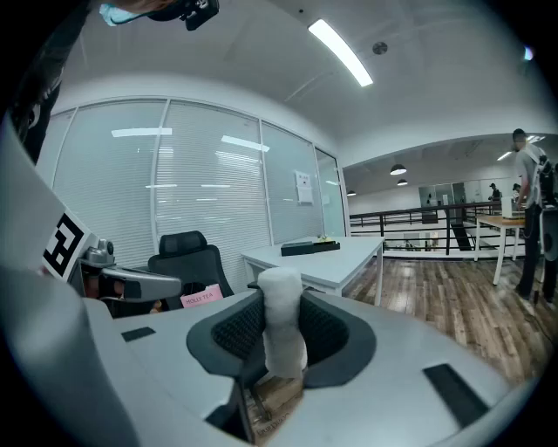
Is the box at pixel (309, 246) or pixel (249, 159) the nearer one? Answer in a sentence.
Looking at the box at pixel (309, 246) and pixel (249, 159), what sits nearer the lens is the box at pixel (309, 246).

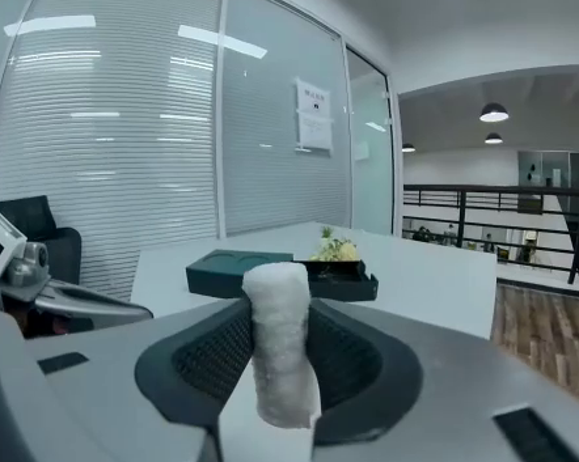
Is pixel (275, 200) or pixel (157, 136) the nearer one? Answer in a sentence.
Looking at pixel (275, 200) and pixel (157, 136), what sits nearer the lens is pixel (157, 136).

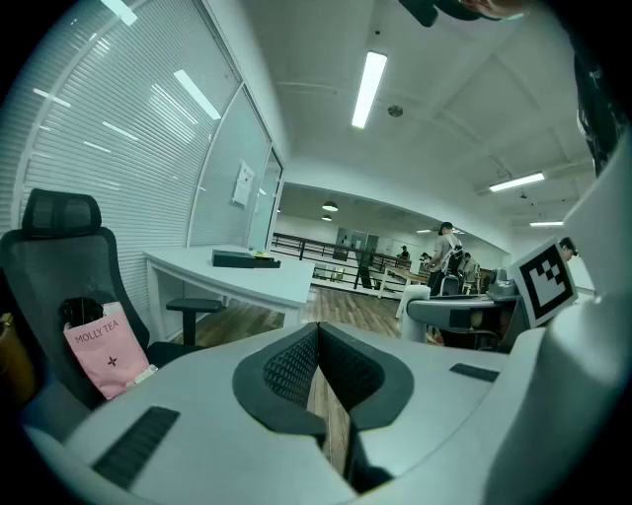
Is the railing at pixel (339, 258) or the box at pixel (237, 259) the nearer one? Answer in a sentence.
Looking at the railing at pixel (339, 258) and the box at pixel (237, 259), what sits nearer the lens is the box.

